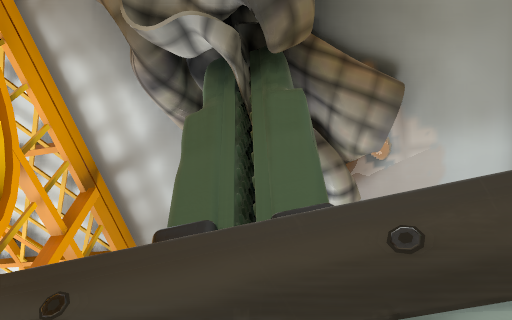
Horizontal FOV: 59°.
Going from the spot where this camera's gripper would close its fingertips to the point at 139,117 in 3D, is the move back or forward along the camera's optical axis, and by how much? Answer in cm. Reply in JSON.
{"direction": "forward", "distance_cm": 2.3}

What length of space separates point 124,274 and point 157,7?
80 millimetres

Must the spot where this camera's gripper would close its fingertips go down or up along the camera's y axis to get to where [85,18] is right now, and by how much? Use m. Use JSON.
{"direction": "up", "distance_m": 0.021}

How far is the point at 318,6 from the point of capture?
0.141m

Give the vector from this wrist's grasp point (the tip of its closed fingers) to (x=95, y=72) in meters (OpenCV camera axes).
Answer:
(-0.057, -0.005, 0.016)

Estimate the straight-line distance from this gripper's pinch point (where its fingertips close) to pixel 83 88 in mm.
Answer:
66

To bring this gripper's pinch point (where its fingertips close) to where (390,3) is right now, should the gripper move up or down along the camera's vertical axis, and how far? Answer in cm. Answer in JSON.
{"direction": "up", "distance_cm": 2.0}

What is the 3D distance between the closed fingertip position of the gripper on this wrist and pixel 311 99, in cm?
2.1

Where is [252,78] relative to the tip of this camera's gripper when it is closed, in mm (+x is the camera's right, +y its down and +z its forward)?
(1, 4, -21)

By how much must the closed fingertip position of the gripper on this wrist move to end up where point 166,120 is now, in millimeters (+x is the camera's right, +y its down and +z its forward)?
(-32, 12, 22)

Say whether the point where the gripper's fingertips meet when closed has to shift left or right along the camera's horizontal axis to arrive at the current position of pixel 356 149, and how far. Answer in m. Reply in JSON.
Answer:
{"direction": "right", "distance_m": 0.034}

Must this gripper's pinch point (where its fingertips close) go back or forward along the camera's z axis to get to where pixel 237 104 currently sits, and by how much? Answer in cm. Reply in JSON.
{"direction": "back", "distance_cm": 2.5}

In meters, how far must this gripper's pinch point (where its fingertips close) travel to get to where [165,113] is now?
0.031

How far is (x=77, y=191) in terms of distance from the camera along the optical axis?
0.655 feet

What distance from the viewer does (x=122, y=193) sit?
19.6 centimetres

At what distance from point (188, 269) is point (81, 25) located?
0.398 ft

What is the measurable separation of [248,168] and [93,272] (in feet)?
0.184

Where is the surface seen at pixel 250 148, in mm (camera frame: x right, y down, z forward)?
(-2, -3, 126)

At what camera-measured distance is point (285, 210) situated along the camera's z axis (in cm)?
8.6

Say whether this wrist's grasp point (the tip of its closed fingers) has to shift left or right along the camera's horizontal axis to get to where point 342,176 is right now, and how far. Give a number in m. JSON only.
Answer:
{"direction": "right", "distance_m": 0.030}
